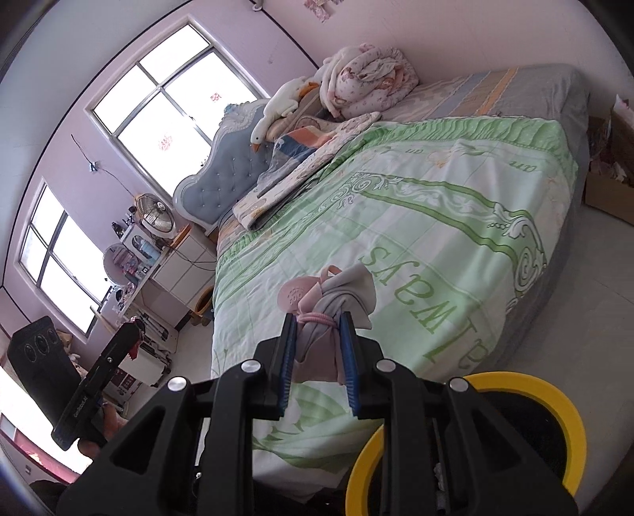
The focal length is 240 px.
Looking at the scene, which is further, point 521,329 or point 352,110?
point 352,110

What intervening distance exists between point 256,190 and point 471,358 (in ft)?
5.540

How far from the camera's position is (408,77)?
1.258m

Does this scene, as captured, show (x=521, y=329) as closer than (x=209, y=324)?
Yes

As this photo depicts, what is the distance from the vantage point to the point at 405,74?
1240 millimetres

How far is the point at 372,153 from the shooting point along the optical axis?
848mm

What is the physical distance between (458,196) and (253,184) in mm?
2033

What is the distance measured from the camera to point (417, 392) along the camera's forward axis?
0.064 m

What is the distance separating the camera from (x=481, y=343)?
27.4 cm

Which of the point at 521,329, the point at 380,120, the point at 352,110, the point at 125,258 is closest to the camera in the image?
the point at 521,329

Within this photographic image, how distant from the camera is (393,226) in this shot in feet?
1.529

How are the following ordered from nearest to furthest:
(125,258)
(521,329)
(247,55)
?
(521,329), (247,55), (125,258)

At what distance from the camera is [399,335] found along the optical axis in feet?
1.024

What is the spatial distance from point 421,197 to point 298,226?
1.352 ft

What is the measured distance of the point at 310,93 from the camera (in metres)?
1.664

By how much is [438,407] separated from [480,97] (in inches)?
43.08

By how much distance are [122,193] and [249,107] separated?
1537 mm

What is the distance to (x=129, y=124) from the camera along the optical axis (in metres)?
1.692

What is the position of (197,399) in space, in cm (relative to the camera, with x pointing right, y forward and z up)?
(-4.2, 6.6, -4.9)

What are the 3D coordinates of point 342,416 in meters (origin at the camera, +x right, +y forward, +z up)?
(0.031, 0.272, -0.208)

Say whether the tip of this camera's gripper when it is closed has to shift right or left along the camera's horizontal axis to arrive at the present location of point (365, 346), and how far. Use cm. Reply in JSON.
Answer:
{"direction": "right", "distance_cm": 1.8}

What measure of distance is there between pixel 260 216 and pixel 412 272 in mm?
819

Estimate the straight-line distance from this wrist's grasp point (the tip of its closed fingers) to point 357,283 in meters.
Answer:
0.030

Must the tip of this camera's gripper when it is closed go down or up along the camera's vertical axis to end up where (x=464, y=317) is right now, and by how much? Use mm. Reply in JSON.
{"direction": "down", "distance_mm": 39}

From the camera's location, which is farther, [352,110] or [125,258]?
[125,258]

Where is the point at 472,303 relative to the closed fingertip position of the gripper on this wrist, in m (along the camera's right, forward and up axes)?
(0.196, 0.135, -0.022)

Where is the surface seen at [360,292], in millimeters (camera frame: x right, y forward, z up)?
(23, 130, -19)
